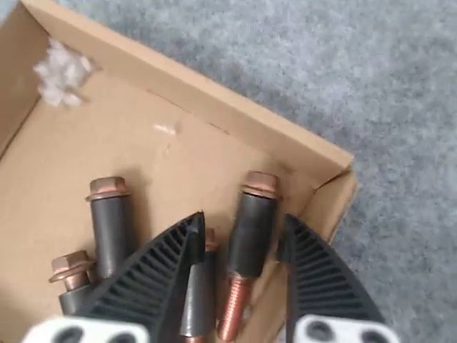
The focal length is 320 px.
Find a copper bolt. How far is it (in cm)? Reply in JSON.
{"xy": [70, 268], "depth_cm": 14.2}
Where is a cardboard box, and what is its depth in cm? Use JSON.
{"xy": [56, 148], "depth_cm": 17.0}
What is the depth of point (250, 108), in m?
0.127
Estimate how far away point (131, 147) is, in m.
0.167
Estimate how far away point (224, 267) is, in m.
0.151
